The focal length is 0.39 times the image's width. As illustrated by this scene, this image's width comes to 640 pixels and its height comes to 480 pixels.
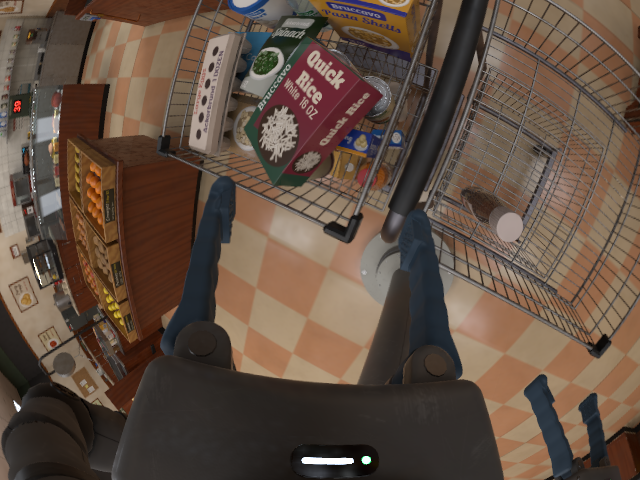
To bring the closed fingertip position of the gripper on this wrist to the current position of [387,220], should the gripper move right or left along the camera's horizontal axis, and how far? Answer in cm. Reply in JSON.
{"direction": "right", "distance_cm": 8.0}

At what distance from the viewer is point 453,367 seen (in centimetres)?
7.1

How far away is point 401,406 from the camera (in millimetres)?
50

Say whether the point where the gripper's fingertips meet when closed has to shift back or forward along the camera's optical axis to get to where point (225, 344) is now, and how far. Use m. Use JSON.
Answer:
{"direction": "back", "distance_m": 0.109}

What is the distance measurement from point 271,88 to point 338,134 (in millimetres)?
150

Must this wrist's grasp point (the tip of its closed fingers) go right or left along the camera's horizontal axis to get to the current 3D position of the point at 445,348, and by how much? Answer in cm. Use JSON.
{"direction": "right", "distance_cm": 4.7}

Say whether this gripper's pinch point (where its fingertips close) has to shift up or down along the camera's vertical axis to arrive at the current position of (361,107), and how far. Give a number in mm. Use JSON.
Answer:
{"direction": "up", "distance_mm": 164}

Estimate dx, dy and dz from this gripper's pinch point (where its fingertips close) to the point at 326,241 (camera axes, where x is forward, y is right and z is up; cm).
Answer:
(132.6, 3.8, -3.0)

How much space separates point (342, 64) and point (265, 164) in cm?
20.0

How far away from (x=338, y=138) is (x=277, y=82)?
147 mm

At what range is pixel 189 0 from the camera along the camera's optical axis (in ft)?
3.29

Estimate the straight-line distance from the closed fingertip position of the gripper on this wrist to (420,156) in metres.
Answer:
0.14

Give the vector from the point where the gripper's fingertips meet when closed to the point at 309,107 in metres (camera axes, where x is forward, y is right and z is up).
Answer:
(0.143, -0.016, 0.165)

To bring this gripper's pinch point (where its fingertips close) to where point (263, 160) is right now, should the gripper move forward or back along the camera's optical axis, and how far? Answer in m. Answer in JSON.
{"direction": "forward", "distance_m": 0.219}

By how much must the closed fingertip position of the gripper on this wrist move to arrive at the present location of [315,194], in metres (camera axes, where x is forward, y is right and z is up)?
(1.256, -0.027, 0.242)

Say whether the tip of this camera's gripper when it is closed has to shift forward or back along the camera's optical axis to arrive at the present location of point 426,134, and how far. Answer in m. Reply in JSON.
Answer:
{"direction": "forward", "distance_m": 0.060}

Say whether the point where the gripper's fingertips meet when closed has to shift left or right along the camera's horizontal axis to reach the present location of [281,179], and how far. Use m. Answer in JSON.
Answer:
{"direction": "left", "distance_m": 0.062}

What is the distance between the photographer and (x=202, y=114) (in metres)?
0.47

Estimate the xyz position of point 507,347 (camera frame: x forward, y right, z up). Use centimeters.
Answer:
(123.3, 125.3, -71.8)

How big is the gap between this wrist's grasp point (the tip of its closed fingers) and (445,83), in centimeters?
20.0
